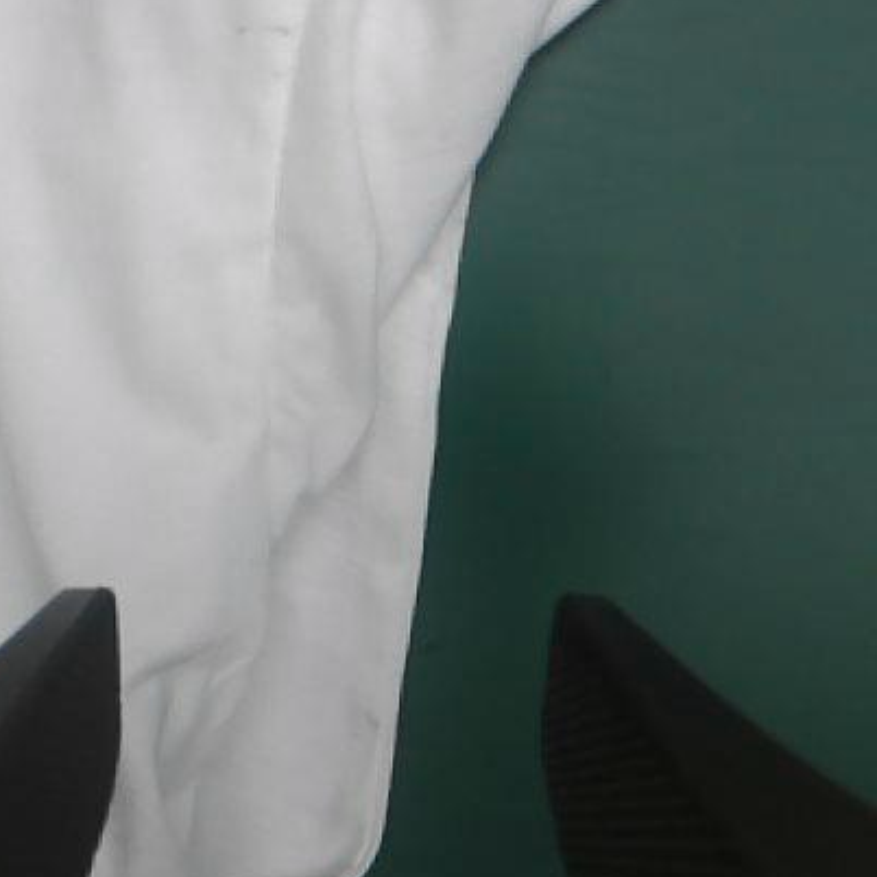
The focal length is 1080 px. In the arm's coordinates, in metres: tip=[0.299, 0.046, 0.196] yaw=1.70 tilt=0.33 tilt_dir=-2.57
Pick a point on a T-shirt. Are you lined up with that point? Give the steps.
T-shirt: pixel (44, 227)
Spot straight below the gripper: (401, 496)
Offset right in the image ≈ -0.074 m
Offset up in the image ≈ 0.056 m
Image right, in the arm's axes = (cos(yaw), sin(yaw)) = (cos(1.70), sin(1.70)) = (-0.129, 0.992)
Image up, in the arm's axes = (-sin(yaw), cos(yaw)) = (-0.992, -0.129)
Move = offset right × image right + offset up × image up = -0.074 × (-0.129, 0.992) + 0.056 × (-0.992, -0.129) = (-0.046, -0.081) m
Target = tip + move = (0.299, 0.046) + (-0.046, -0.081) = (0.253, -0.035) m
Distance to move = √((-0.046)² + (-0.081)²) = 0.093 m
Lined up (within 0.02 m)? 0.093 ≥ 0.02, so no
